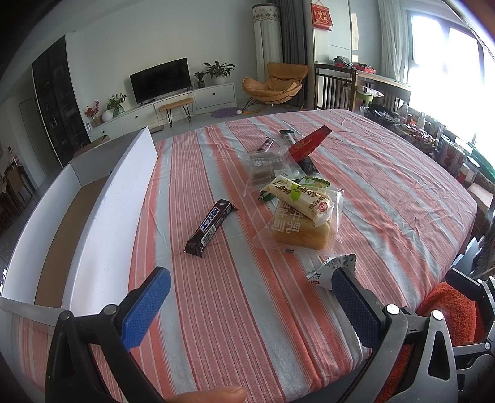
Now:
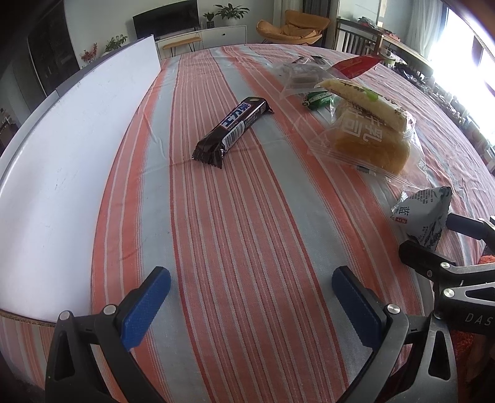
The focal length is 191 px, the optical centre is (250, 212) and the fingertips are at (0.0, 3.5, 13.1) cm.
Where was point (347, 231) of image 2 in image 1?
[276, 292]
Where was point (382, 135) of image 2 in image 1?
[300, 226]
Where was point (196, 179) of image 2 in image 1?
[188, 265]
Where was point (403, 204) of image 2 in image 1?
[318, 270]
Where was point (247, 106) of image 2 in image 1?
[217, 211]
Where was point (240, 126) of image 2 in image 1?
[212, 228]
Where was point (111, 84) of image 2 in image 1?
[124, 191]
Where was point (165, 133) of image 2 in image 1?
[167, 229]
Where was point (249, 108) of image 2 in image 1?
[218, 212]
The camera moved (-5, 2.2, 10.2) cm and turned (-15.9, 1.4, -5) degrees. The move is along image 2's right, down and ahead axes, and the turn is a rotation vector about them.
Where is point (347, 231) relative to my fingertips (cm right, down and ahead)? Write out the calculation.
Same point in image 1: (276, 292)
Lens distortion: too large to triangulate
Depth by eye ≈ 12.4 cm
Right of the camera ≈ 7.0 cm
Down from the camera ≈ 1.3 cm
Offset = (right, down, depth) - fingertips = (7.0, 1.3, 12.4) - (0.0, 3.5, 13.1) = (7.0, -2.2, -0.7) cm
Between the fingers? no
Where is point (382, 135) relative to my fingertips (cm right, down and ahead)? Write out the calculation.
Same point in image 1: (300, 226)
Lens distortion: too large to triangulate
Depth by eye ≈ 11.4 cm
Right of the camera ≈ 10.4 cm
Down from the camera ≈ -6.1 cm
Offset = (right, down, depth) - fingertips = (10.4, -6.1, 11.4) - (0.0, 3.5, 13.1) = (10.4, -9.6, -1.7) cm
Between the fingers? no
